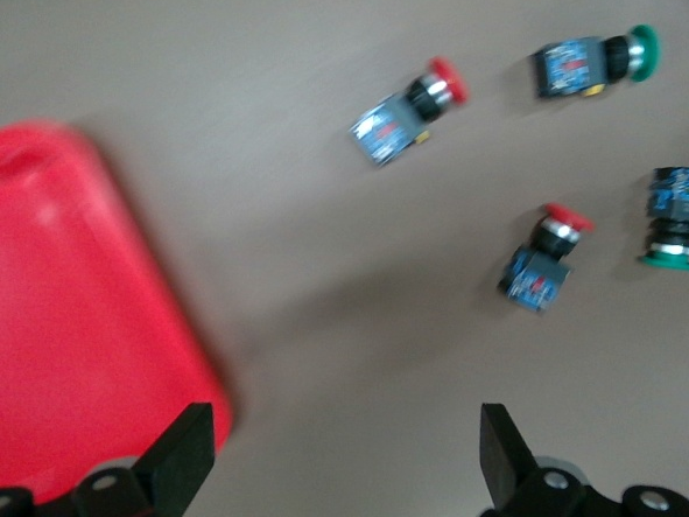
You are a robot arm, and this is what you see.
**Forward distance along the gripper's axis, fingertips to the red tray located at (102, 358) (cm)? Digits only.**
17.2

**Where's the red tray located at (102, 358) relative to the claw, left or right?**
left

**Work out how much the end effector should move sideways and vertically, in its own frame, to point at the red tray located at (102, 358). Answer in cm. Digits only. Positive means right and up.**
-19.8, -4.2

